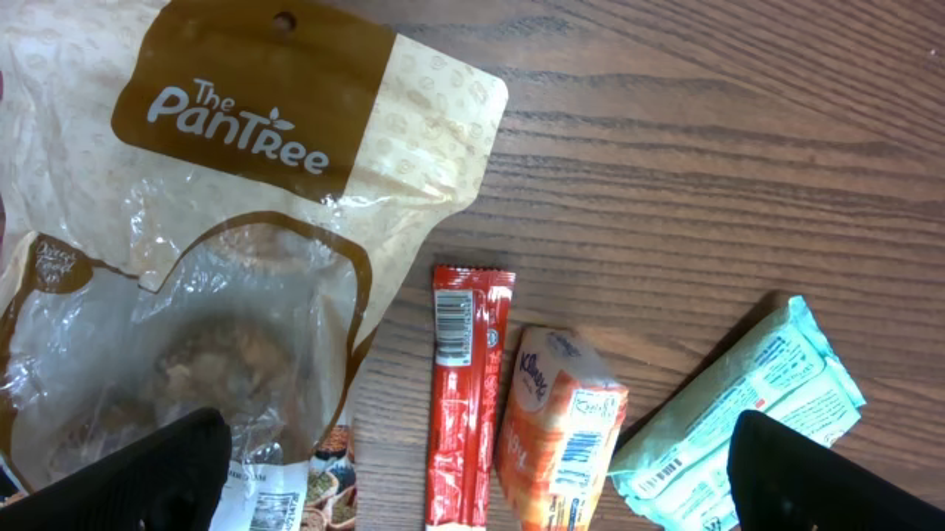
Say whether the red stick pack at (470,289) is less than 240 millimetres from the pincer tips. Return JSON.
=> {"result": true}
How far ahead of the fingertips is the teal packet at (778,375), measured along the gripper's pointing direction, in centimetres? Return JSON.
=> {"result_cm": 10.8}
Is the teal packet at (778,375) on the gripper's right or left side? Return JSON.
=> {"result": "right"}
